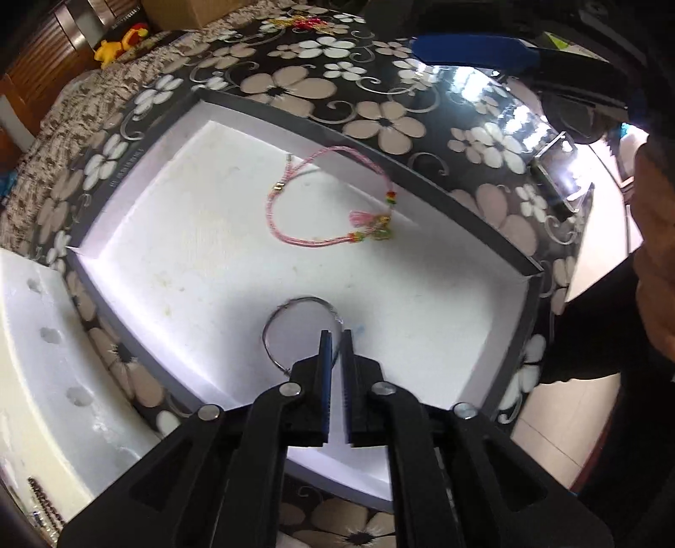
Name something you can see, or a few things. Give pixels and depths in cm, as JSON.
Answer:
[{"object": "white tray", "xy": [139, 177], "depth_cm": 15.3}]

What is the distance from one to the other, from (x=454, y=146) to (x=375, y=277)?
14.8cm

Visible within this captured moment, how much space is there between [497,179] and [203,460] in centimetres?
26.6

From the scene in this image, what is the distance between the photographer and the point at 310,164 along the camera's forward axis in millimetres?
175

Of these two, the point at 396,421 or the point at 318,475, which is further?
the point at 318,475

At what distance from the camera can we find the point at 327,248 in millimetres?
161

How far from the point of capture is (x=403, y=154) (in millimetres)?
187

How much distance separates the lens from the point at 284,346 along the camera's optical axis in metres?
0.146

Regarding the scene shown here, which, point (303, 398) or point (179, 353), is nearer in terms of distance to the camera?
point (303, 398)

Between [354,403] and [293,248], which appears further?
[293,248]

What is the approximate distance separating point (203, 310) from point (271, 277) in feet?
0.163

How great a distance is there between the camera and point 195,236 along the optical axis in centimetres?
15.8

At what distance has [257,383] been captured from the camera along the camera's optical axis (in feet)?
0.458

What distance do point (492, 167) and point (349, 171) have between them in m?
0.142

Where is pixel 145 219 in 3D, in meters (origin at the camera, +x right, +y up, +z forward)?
(-0.147, 0.045, 0.160)

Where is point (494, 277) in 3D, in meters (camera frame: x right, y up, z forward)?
(0.116, 0.000, 0.163)

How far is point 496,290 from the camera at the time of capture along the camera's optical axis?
162mm

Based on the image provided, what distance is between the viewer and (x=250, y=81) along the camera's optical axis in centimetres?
20.3
